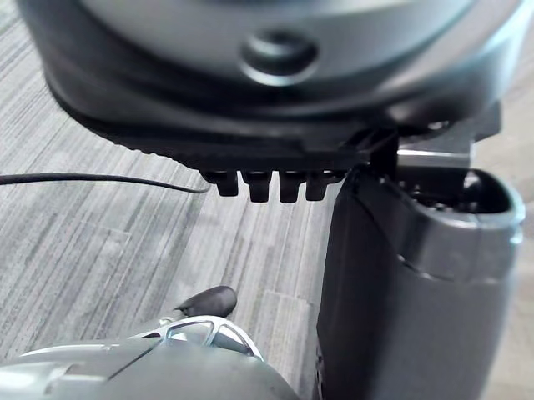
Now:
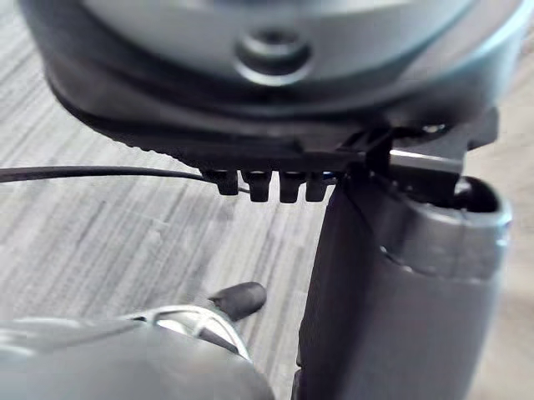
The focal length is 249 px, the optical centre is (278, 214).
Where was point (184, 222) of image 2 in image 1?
[146, 231]
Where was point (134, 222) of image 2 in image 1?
[90, 233]
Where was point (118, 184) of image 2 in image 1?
[70, 195]
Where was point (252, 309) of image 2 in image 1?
[223, 314]
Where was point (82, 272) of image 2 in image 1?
[33, 291]
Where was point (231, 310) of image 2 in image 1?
hidden
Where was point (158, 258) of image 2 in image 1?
[119, 270]
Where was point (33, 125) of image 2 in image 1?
out of view
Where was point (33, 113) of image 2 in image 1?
out of view
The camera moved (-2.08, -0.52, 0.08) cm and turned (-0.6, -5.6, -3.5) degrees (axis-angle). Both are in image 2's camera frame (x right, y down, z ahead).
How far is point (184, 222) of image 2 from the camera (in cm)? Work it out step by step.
Same point in image 1: (146, 231)
Lens distortion: small
Corrected for the turn = (146, 231) rotated by (0.6, 5.6, 3.5) degrees = (175, 221)
Disparity in x = 175 - 184 = -9 px, too small to triangulate
Depth ~ 58.2 cm
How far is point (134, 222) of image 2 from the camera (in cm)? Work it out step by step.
Same point in image 1: (90, 233)
Lens distortion: small
Corrected for the turn = (90, 233) rotated by (0.6, 5.6, 3.5) degrees = (125, 219)
Disparity in x = 125 - 134 = -9 px, too small to triangulate
Depth ~ 56.1 cm
